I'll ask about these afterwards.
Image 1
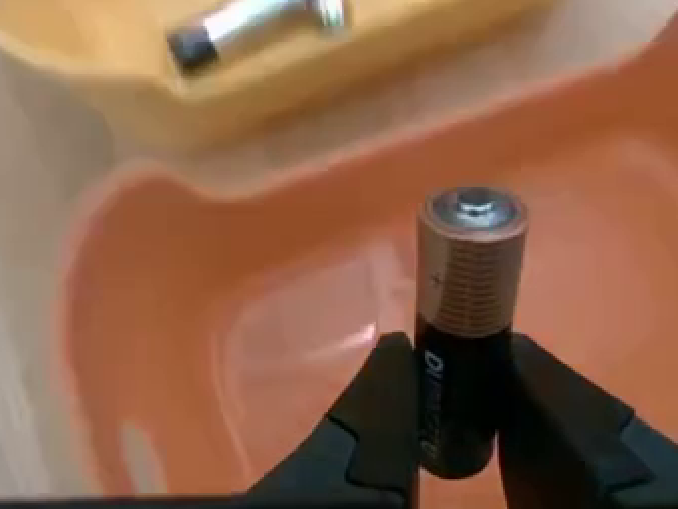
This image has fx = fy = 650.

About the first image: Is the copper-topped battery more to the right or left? right
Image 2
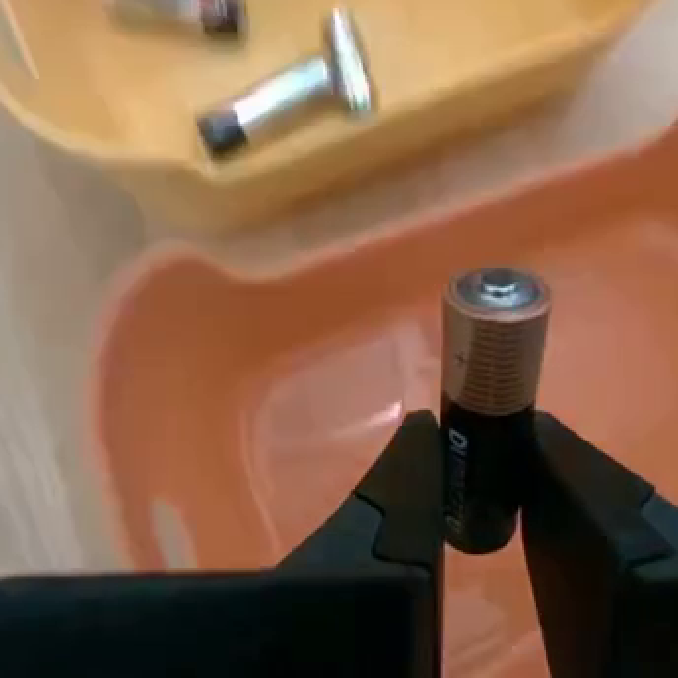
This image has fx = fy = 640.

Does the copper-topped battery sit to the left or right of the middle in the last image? right
